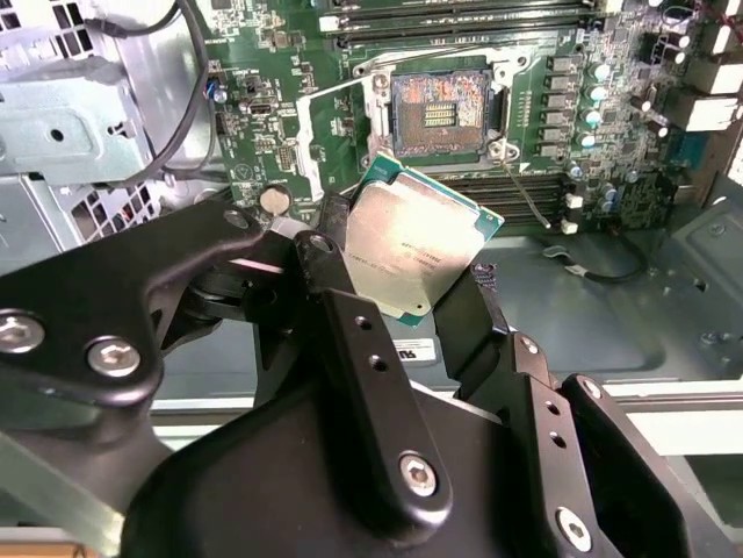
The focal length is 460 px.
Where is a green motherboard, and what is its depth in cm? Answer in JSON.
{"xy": [569, 93], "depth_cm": 27.4}
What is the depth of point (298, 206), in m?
0.33
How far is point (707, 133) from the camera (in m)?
0.27
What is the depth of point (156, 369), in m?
0.06
